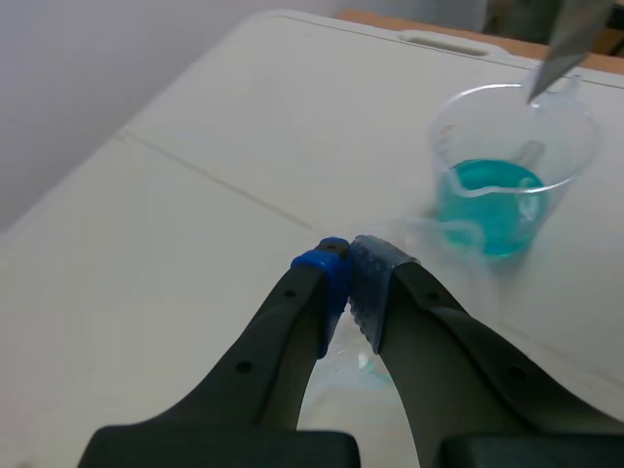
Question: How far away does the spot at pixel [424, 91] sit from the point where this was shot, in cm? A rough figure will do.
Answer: I'd estimate 40 cm.

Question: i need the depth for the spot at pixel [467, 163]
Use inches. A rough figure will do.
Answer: It's about 12 in away.

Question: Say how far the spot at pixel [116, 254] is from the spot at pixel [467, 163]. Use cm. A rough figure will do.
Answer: Just about 32 cm.

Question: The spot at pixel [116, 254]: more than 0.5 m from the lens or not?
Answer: no

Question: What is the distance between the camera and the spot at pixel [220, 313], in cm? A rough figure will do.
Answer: I'd estimate 31 cm.

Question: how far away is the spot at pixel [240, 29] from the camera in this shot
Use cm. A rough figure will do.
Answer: Depth: 54 cm.

